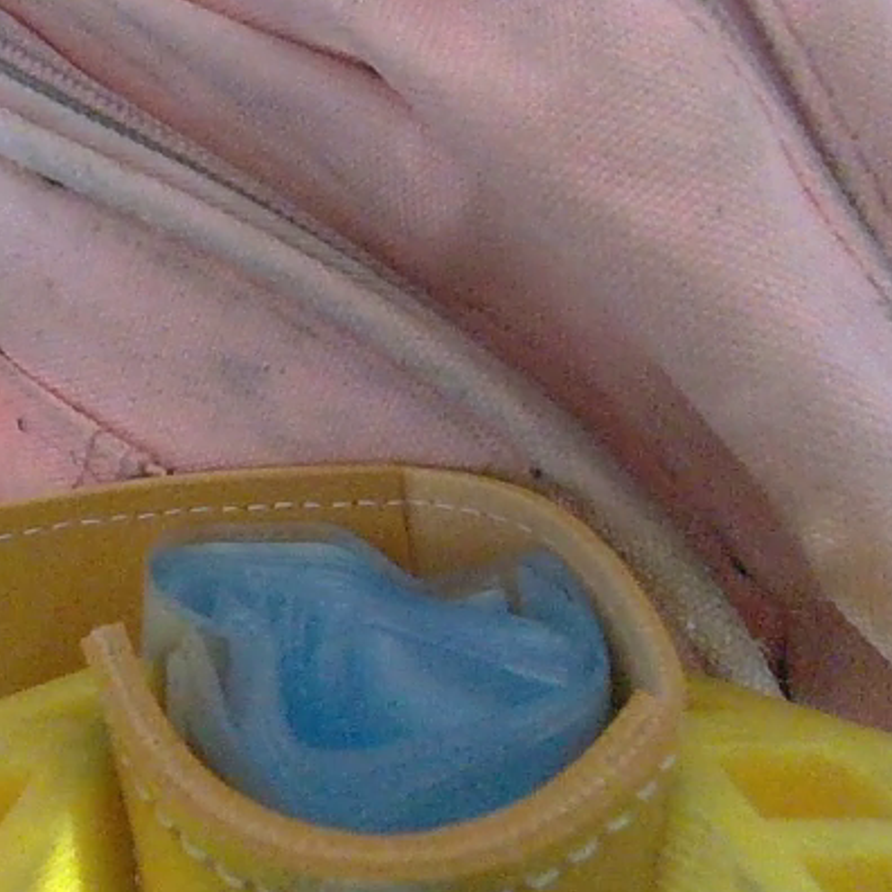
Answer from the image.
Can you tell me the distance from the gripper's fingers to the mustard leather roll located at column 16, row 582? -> Approximately 0.040 m
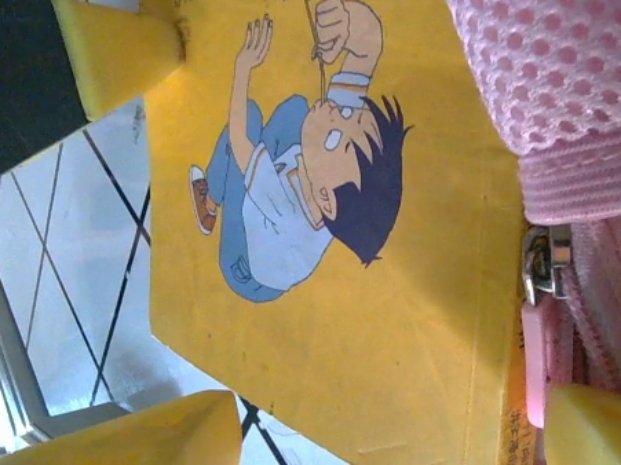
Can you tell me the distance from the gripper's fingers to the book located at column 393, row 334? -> Approximately 0.026 m
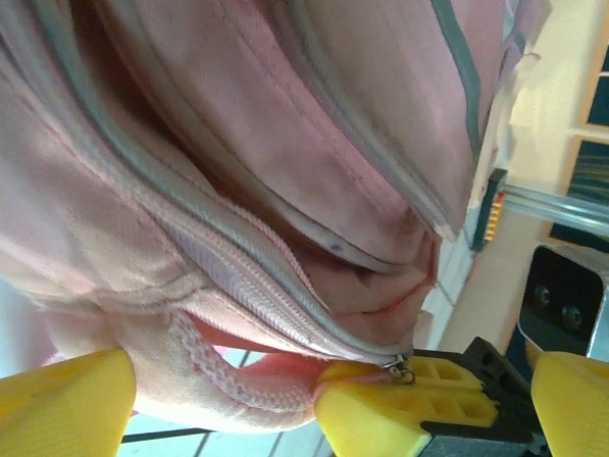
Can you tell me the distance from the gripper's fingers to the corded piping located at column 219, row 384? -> Approximately 0.038 m
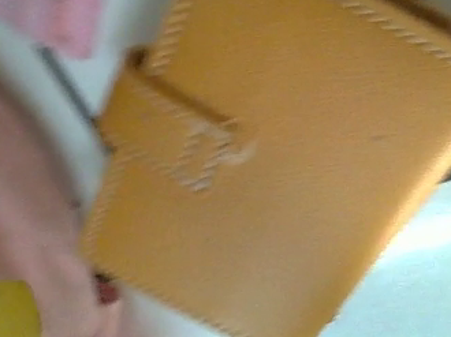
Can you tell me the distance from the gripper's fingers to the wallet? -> Approximately 0.040 m
